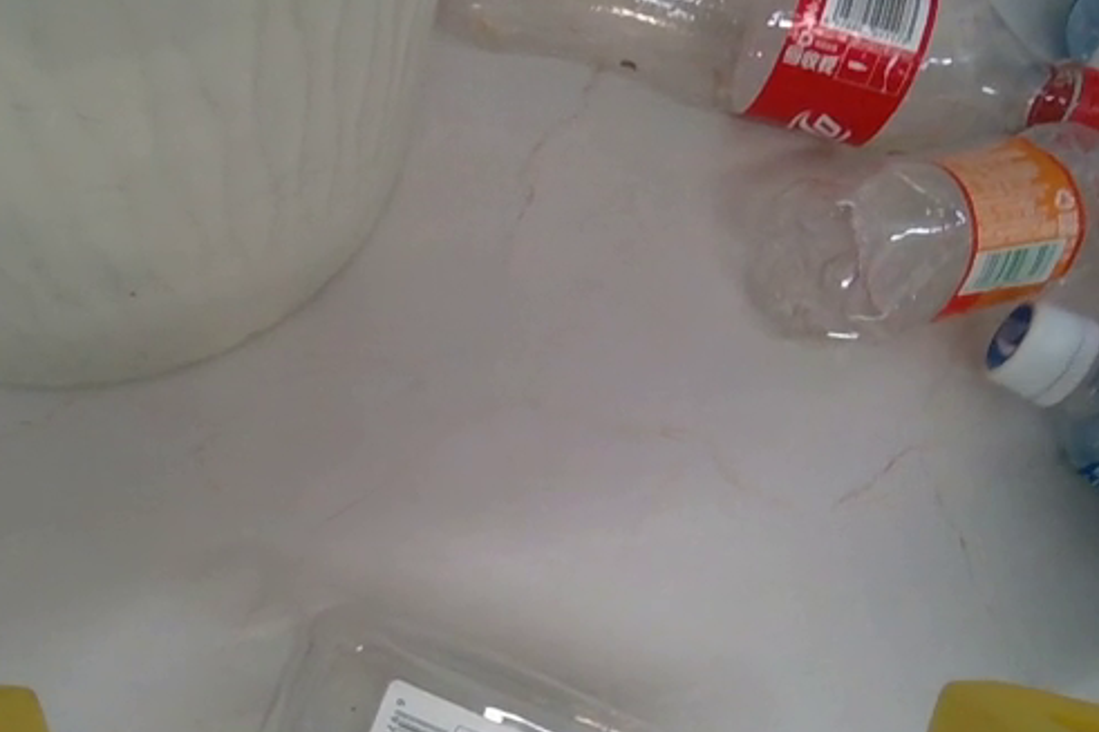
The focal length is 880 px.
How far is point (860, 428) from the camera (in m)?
0.300
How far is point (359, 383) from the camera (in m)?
0.283
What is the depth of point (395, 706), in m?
0.206
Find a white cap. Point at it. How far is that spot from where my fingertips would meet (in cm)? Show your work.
Where the fingertips would meet: pixel (488, 729), depth ≈ 9.4 cm
White cap: pixel (1041, 357), depth ≈ 27.9 cm
Forward = object depth − fingertip depth = 27.9 − 9.4 = 18.5 cm
Right of the fingertips ≈ 18.0 cm
Down from the fingertips ≈ -4.9 cm
Straight-line distance = √(forward² + right² + down²) = √(18.5² + 18.0² + (-4.9)²) = 26.3 cm
